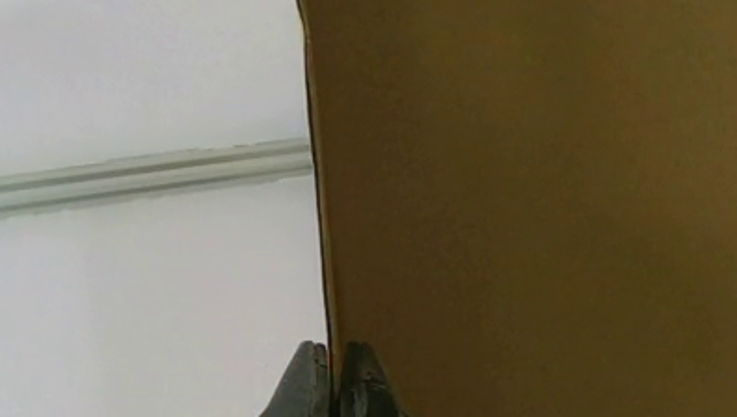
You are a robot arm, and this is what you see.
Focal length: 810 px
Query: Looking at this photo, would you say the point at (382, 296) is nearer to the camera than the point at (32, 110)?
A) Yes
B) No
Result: A
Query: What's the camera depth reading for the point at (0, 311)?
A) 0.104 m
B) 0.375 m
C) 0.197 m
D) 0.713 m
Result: D
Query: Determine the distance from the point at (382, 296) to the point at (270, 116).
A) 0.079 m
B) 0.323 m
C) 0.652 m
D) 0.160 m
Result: C
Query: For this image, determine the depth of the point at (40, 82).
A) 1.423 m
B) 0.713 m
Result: B
